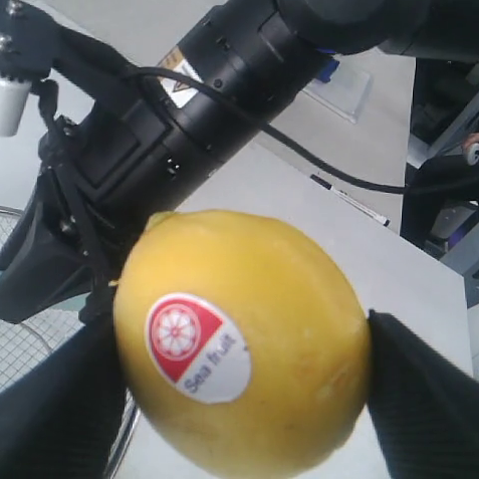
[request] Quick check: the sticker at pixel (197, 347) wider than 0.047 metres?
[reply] No.
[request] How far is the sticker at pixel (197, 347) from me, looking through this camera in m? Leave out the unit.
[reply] 0.092
